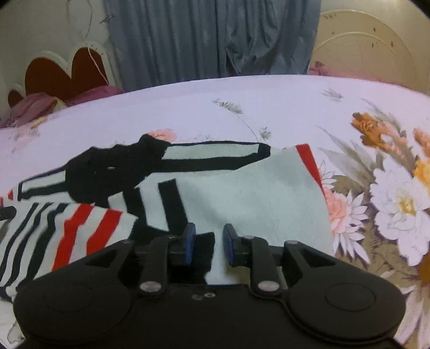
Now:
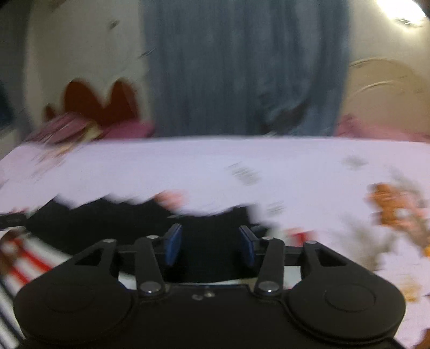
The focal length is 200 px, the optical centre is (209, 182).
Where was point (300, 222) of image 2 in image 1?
[290, 143]
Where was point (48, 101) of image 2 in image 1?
[12, 86]
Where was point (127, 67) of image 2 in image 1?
[89, 34]
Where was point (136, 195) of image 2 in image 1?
[122, 139]
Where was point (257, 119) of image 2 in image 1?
[227, 68]
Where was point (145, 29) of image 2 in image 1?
out of view
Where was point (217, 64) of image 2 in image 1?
[183, 18]
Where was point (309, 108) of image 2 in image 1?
[280, 54]
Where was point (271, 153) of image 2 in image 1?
[250, 88]
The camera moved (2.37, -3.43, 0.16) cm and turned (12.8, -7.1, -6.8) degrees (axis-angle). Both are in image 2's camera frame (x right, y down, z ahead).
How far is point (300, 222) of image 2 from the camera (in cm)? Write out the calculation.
Match in image 1: (290, 143)
Lens distortion: too large to triangulate
Depth ≈ 23.4 cm
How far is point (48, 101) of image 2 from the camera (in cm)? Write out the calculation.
Match in image 1: (12, 86)
Lens distortion: too large to triangulate
Depth ≈ 149.6 cm
